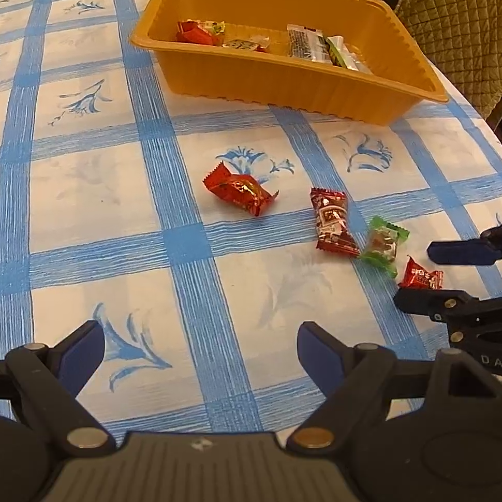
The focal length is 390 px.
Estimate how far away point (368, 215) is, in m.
0.276
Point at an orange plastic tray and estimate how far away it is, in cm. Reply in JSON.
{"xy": [252, 4], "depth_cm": 40.2}
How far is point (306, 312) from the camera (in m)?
0.231
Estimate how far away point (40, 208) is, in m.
0.260
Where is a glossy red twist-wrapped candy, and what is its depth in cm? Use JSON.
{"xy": [238, 189], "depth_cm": 25.5}
